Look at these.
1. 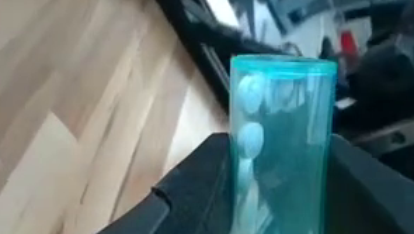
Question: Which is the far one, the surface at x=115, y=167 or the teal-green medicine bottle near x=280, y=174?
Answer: the surface at x=115, y=167

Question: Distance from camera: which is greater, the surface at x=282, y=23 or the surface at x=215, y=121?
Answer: the surface at x=282, y=23

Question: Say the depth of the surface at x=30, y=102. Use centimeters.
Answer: 30.6 centimetres

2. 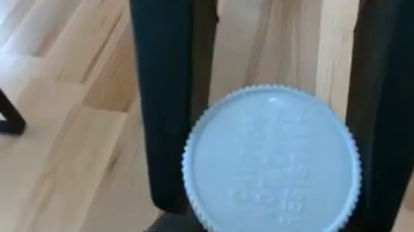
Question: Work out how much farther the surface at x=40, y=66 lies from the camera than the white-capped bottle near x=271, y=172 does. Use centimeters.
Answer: 24.8 centimetres

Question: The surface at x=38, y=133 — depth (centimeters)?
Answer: 27.0 centimetres

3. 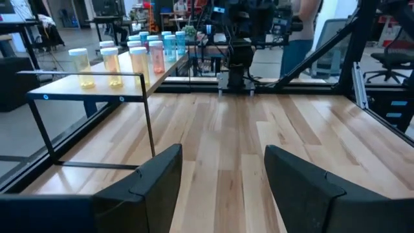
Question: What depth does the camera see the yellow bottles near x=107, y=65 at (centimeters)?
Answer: 33.9 centimetres

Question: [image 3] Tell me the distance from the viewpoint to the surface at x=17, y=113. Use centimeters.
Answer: 260.1 centimetres

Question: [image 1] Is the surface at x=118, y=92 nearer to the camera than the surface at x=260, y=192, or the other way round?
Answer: the surface at x=260, y=192

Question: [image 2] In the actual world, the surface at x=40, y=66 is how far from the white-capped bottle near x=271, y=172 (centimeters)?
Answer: 29.2 centimetres

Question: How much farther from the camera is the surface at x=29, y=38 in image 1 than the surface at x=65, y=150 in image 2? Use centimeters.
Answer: 5.6 centimetres

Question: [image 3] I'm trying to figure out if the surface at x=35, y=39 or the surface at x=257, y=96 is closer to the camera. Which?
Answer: the surface at x=257, y=96

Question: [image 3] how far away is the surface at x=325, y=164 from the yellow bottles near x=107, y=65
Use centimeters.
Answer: 42.3 centimetres

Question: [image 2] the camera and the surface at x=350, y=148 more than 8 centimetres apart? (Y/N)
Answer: N

